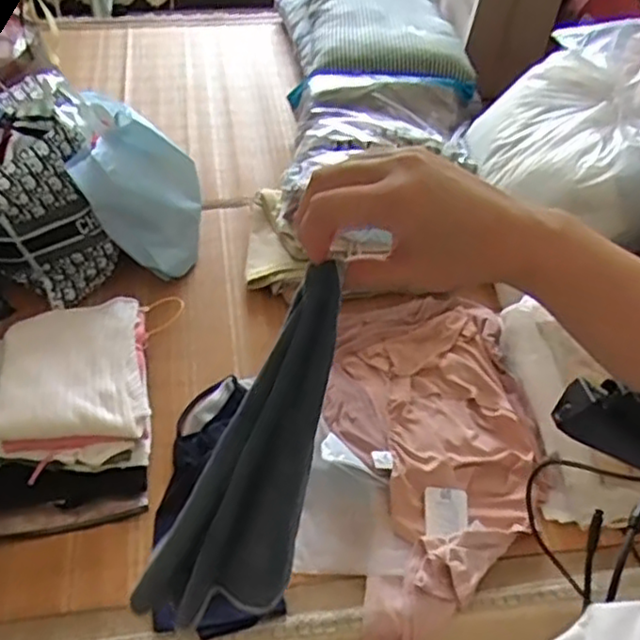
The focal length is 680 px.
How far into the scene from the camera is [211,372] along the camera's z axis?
122.2 cm

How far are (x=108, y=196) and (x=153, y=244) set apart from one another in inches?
5.38

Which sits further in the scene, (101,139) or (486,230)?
(101,139)

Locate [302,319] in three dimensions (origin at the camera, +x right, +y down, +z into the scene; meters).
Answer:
(-0.010, 0.000, 0.389)

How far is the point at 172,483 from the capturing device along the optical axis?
1054 mm

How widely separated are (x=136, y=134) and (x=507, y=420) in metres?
0.84

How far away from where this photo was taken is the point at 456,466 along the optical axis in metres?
1.10

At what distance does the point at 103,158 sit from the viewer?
117.3 centimetres

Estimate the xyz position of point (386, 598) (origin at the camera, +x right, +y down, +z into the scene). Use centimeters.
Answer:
(9.3, 39.1, 96.9)

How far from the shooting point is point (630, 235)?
1.26m

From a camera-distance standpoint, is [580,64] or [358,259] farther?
[580,64]

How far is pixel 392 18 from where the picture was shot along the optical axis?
1878mm

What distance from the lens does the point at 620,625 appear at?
42.2cm

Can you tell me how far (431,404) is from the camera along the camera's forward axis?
1176 millimetres

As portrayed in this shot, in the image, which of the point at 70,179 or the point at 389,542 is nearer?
the point at 389,542

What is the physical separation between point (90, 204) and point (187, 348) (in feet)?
1.03

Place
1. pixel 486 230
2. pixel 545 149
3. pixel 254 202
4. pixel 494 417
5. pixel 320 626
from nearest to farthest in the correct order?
pixel 486 230 → pixel 320 626 → pixel 494 417 → pixel 545 149 → pixel 254 202

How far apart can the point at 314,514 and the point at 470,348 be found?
0.43m

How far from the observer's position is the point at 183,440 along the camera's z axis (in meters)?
1.10

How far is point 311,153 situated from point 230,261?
29.3 centimetres

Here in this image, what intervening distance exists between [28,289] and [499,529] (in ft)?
3.08

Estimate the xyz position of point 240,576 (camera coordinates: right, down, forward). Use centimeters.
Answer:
(-6.2, 19.8, 52.9)

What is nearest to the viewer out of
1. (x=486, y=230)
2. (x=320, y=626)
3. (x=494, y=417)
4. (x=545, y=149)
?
(x=486, y=230)
